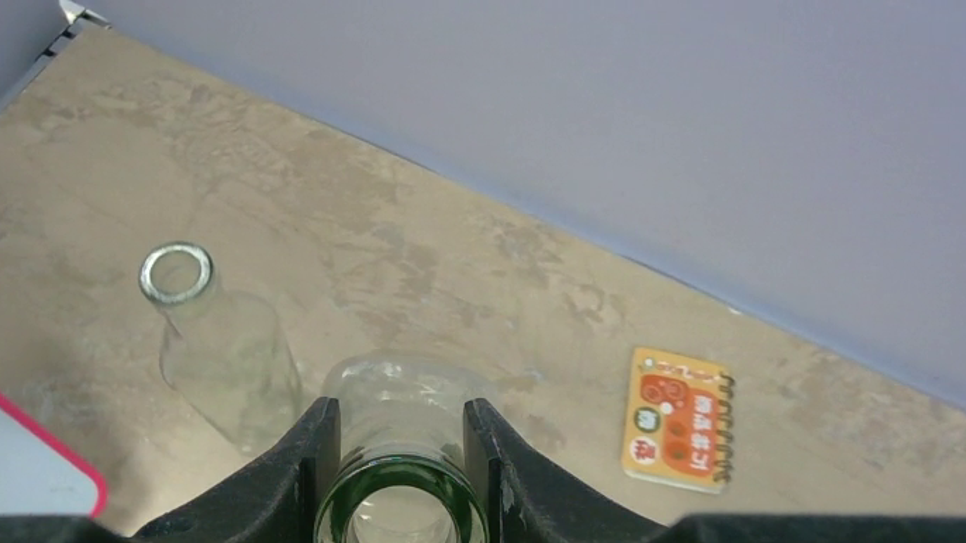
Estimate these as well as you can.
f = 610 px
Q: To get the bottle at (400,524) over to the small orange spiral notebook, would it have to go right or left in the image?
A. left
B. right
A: B.
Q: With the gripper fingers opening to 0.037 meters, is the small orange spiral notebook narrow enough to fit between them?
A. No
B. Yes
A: A.
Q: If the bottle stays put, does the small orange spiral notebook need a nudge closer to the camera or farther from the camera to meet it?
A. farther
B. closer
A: B.
